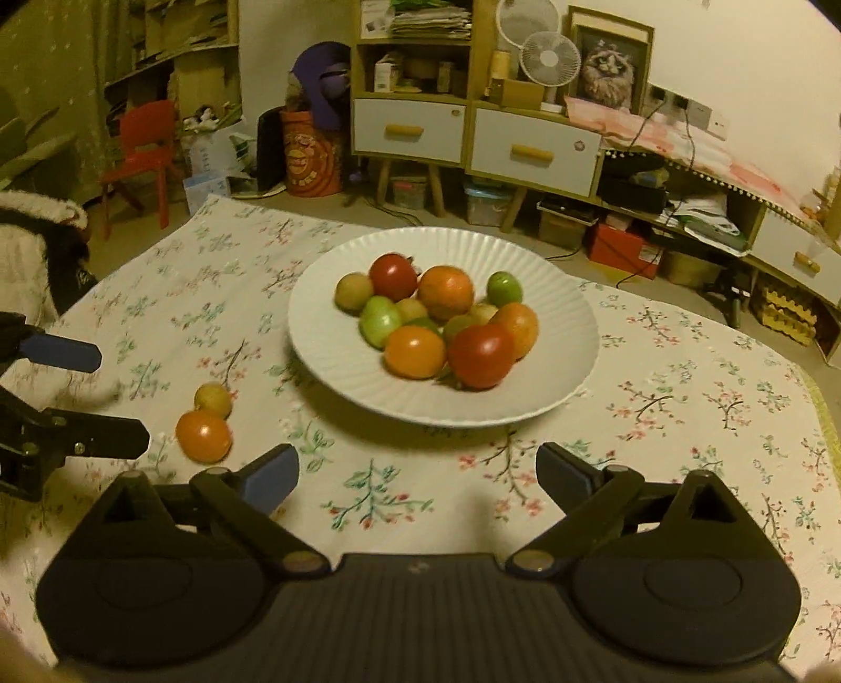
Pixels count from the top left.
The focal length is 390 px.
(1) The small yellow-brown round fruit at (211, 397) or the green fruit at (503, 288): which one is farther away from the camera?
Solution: the green fruit
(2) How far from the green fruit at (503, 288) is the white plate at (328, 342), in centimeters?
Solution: It comes to 12.7 cm.
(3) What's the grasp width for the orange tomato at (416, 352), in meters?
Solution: Maybe 0.036 m.
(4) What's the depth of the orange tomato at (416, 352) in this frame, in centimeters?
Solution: That's 22.2 cm.
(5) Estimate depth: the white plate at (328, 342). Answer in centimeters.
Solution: About 23.4 cm from the camera.
